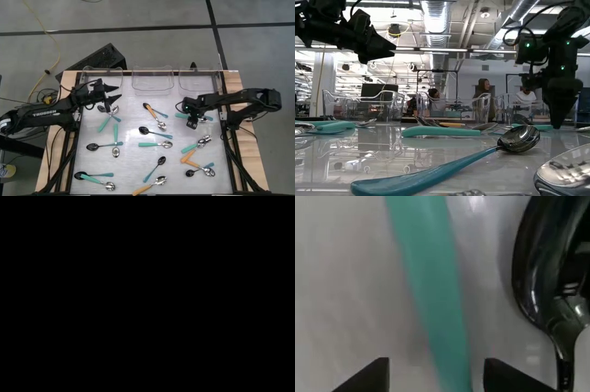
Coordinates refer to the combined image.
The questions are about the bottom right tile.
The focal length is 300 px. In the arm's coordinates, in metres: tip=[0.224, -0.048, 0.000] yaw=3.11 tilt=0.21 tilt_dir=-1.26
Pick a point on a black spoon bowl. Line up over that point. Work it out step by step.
Black spoon bowl: at (585, 237)
Going straight down, the gripper lands at: (438, 363)
Gap right in the image ≈ 0.047 m
Gap up in the image ≈ 0.047 m
Image right, in the arm's axes = (cos(yaw), sin(yaw)) = (cos(3.11), sin(3.11)) = (-1.000, 0.032)
Image up, in the arm's axes = (-sin(yaw), cos(yaw)) = (-0.032, -1.000)
Move = gap right * image right + gap up * image up = 0.047 * (-1.000, 0.032) + 0.047 * (-0.032, -1.000) = (-0.049, -0.045) m
Target = tip + move = (0.224, -0.048) + (-0.049, -0.045) = (0.175, -0.093) m
Distance to move = sqrt((-0.049)^2 + (-0.045)^2) = 0.067 m
Already lined up (within 0.02 m)? 0.067 >= 0.02, so no
